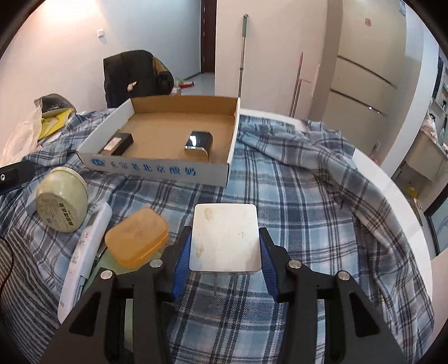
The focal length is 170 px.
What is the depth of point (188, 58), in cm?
286.2
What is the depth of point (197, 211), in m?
0.119
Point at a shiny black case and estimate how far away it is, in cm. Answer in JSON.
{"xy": [199, 143], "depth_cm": 21.3}
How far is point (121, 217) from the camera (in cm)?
17.1
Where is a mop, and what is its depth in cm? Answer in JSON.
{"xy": [242, 56], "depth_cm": 117.6}
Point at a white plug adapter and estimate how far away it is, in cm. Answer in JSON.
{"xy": [225, 238], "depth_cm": 10.8}
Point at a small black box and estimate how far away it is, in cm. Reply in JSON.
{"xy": [117, 143], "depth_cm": 23.2}
